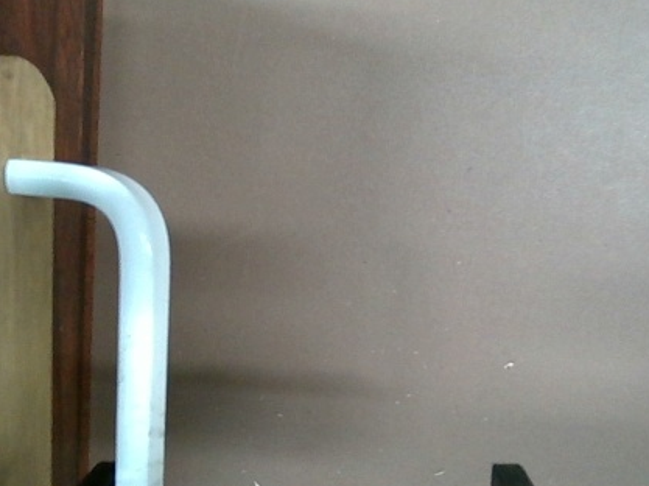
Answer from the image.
The surface at (181,137): less than 400 mm from camera? Yes.
how far is the surface at (199,100) from the handle at (140,355) in real life About 173 mm.
Depth to the handle at (140,355), please. About 128 mm.
